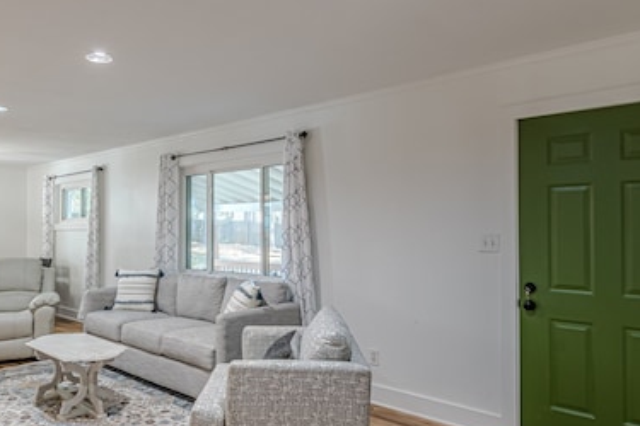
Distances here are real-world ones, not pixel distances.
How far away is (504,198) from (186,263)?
3.44m

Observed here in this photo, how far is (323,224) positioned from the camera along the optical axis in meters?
4.21

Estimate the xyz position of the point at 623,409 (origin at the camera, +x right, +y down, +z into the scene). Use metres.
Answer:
(1.71, 1.14, 2.99)

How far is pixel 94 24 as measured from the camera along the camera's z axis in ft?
8.01

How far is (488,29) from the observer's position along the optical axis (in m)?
2.85

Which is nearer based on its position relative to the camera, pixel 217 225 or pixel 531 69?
pixel 531 69

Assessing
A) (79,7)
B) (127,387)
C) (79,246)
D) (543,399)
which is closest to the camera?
(79,7)

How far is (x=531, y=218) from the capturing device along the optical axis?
3.32 m

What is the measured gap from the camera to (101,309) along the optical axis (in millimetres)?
4795

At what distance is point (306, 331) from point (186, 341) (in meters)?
1.20

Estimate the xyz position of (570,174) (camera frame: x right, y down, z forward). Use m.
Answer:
(1.50, -0.22, 3.21)

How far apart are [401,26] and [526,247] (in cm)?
163

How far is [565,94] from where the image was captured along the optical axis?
10.6 feet

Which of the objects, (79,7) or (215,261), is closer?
(79,7)

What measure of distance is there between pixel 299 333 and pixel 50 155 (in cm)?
544

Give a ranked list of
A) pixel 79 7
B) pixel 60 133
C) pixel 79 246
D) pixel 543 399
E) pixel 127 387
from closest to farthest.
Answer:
1. pixel 79 7
2. pixel 543 399
3. pixel 127 387
4. pixel 60 133
5. pixel 79 246

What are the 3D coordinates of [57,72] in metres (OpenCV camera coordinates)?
(-1.82, -0.97, 3.13)

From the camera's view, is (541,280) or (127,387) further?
(127,387)

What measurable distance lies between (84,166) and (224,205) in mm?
2951

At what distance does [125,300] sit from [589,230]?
405 centimetres

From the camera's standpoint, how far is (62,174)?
275 inches

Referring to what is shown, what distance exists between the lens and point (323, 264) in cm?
420

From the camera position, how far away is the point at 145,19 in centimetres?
243
